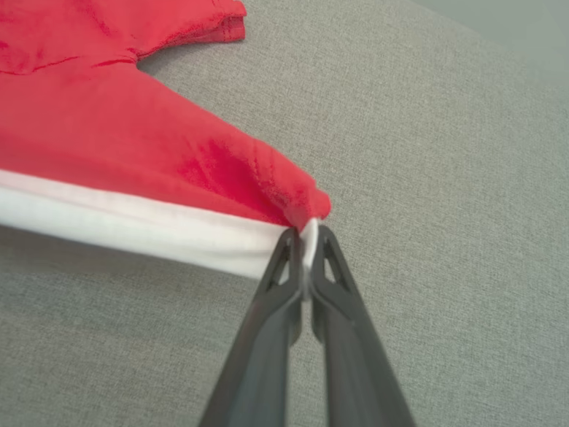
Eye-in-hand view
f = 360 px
Input: Depth reading at the spot at (203, 314) (cm)?
Output: 22.3 cm
Input: Depth reading at the spot at (552, 221) (cm)?
Output: 32.0 cm
Input: Depth reading at the spot at (350, 160) (cm)?
Output: 28.0 cm
Input: Depth reading at the spot at (114, 145) (cm)?
Output: 20.4 cm
Input: Depth reading at the spot at (537, 195) (cm)?
Output: 32.6 cm
Input: Depth reading at the spot at (137, 114) (cm)?
Output: 21.2 cm
Input: What is the distance between the camera and the spot at (226, 297) (cm)?
Output: 22.8 cm
Input: How far off is the spot at (137, 114) from the spot at (114, 145) (cm)?
Output: 2.3 cm
